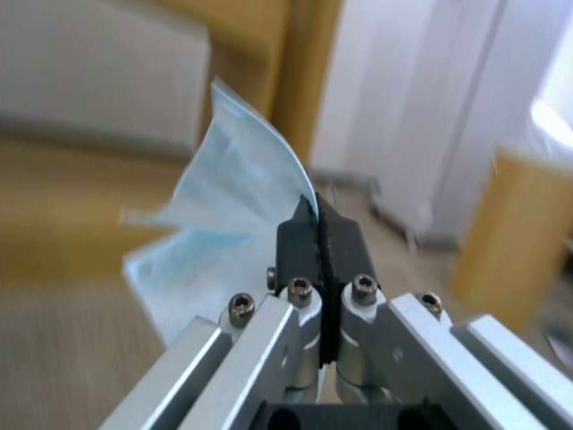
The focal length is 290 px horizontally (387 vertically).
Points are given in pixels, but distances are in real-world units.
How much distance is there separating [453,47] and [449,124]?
0.23 m

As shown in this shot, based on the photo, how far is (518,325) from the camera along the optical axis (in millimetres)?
868

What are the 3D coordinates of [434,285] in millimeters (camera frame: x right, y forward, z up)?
(530, 1046, -195)

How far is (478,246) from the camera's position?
94.0 cm

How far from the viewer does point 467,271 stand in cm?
96.6

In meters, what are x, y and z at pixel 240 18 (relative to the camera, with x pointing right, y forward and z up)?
(-0.090, 0.545, 0.276)

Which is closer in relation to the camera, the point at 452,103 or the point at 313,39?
the point at 313,39

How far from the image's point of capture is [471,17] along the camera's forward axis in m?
1.11

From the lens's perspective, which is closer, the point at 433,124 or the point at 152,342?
the point at 152,342

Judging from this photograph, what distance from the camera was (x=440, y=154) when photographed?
119.1cm

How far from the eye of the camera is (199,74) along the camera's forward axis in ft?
3.57

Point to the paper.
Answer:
(239, 197)

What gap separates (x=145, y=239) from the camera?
57.1 centimetres

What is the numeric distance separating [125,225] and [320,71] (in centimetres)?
46.8

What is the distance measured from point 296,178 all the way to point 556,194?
986 millimetres

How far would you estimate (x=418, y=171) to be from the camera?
1.26 meters

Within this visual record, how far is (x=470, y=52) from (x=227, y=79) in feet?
3.16

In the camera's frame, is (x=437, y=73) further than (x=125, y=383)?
Yes
